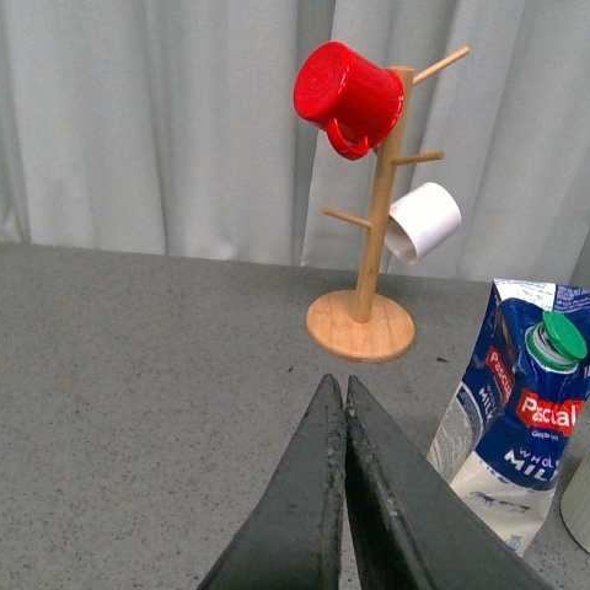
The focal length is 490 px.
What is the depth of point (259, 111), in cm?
59.5
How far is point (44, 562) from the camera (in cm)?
34.1
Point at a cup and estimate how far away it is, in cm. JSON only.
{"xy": [350, 97], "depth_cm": 39.1}
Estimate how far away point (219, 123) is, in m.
0.612
